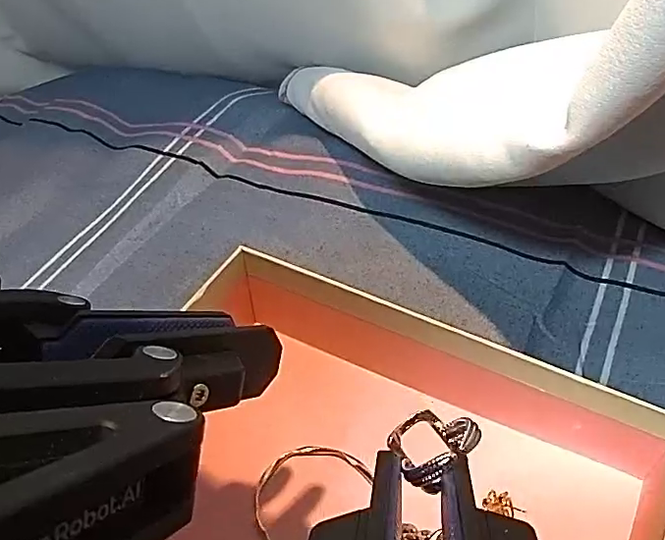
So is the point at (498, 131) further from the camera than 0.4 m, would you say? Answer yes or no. No.
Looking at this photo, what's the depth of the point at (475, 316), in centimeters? 28.9 cm.
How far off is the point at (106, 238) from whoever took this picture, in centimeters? 36.7 cm.
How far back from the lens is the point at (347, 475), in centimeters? 23.5 cm.
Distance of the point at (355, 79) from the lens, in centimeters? 35.9 cm.
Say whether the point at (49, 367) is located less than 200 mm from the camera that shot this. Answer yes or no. Yes.
